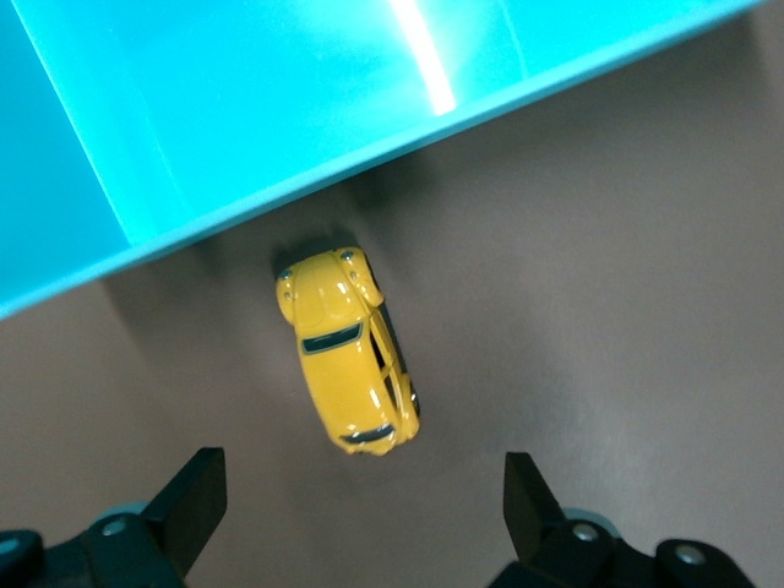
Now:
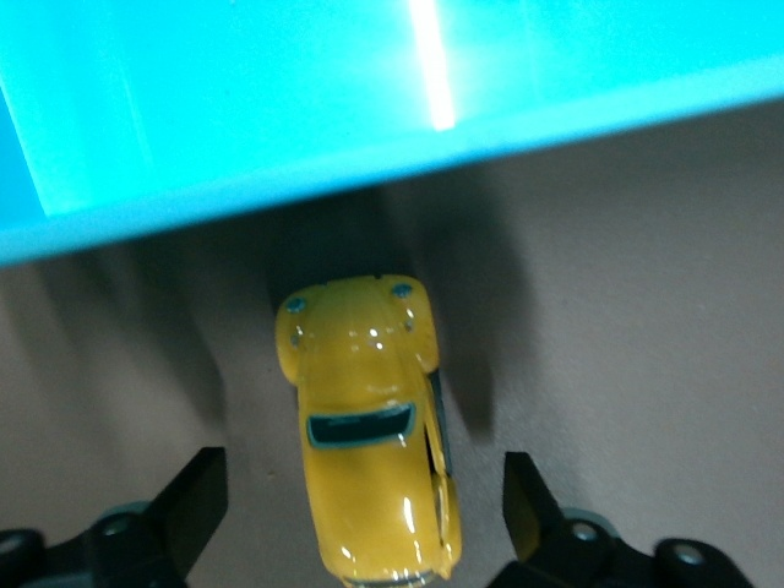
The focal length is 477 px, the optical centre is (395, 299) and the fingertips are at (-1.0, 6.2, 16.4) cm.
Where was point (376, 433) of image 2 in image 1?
[341, 340]
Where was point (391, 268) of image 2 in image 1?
[343, 243]
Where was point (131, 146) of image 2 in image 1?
[172, 190]
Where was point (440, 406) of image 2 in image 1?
[389, 327]
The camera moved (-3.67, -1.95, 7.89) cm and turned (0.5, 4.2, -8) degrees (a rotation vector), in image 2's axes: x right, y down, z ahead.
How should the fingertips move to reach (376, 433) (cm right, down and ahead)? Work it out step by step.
In image 1: (341, 340)
Lens distortion: small
With the camera's turn undone = (341, 340) rotated by (-0.5, -4.2, 8) degrees = (300, 334)
Parallax in y = 334 − 433 = -99 px
Pixels from centre = 334 − 299 = 35 px
Depth = (focal length × move down − pixels from centre × move ahead) ÷ parallax = (477 × (-1.95) − 35 × 7.89) ÷ (-99) = (-930.15 − 276.15) ÷ (-99) = -1206.3 ÷ (-99) = 12.2 cm
Right of the camera = (x − centre x) × depth ÷ focal length = (376 − 395) × 12.2 ÷ 477 = -0.5 cm
Down from the camera = (y − centre y) × depth ÷ focal length = (433 − 299) × 12.2 ÷ 477 = 3.4 cm
From the fingertips = (right, down, depth) − fingertips = (-0.5, 3.4, 12.2) − (-1.0, 6.2, 16.4) = (0.5, -2.8, -4.2) cm
Between the fingers? no
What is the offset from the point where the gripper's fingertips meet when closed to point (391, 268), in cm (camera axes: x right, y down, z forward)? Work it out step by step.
In image 1: (343, 243)
Lens distortion: small
With the camera's turn undone = (343, 243) rotated by (-0.5, -4.2, 8) degrees = (316, 237)
Parallax in x = 316 − 391 = -75 px
Pixels from centre = 316 − 395 = -79 px
Depth = (focal length × move right − pixels from centre × move ahead) ÷ parallax = (477 × (-3.67) − (-79) × 7.89) ÷ (-75) = (-1750.59 − (-623.31)) ÷ (-75) = -1127.28 ÷ (-75) = 15.0 cm
Right of the camera = (x − centre x) × depth ÷ focal length = (391 − 395) × 15.0 ÷ 477 = -0.1 cm
Down from the camera = (y − centre y) × depth ÷ focal length = (268 − 299) × 15.0 ÷ 477 = -1.0 cm
From the fingertips = (right, down, depth) − fingertips = (-0.1, -1.0, 15.0) − (-1.0, 6.2, 16.4) = (0.9, -7.2, -1.4) cm
Between the fingers? no
